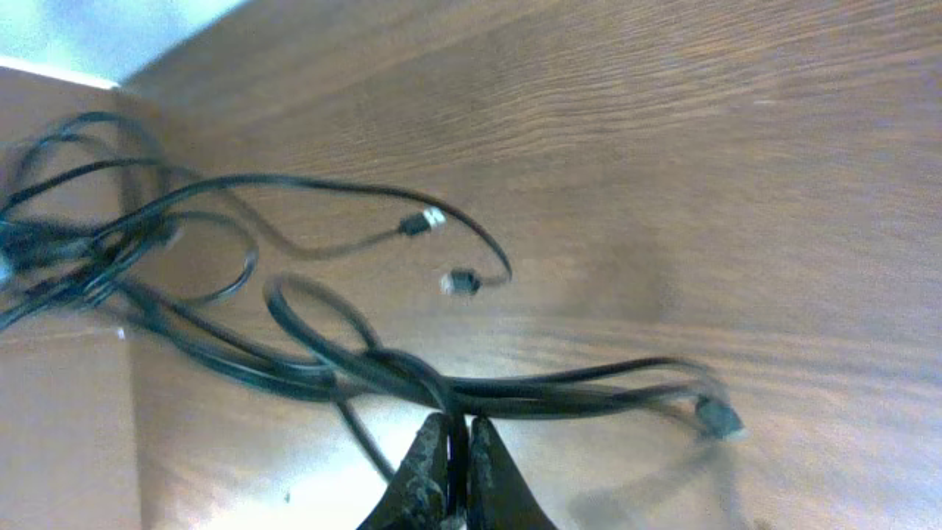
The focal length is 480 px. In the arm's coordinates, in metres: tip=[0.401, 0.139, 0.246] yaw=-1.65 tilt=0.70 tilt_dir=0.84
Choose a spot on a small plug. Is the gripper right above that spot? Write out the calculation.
Small plug: at (423, 221)
Spot straight below the gripper: (690, 311)
Offset right in the picture ≈ -0.220 m
Offset up in the picture ≈ 0.064 m
Picture right, in the arm's axes = (cos(yaw), sin(yaw)) = (cos(-1.65), sin(-1.65)) = (-0.079, -0.997)
Picture up, in the arm's axes = (-sin(yaw), cos(yaw)) = (0.997, -0.079)
Move = offset right × picture right + offset up × picture up = -0.220 × (-0.079, -0.997) + 0.064 × (0.997, -0.079) = (0.081, 0.214) m
New position = tip + move = (0.401, 0.139) + (0.081, 0.214) = (0.482, 0.353) m
Length of the move = √(0.081² + 0.214²) = 0.229 m
Lined up (within 0.02 m)? 0.229 ≥ 0.02, so no
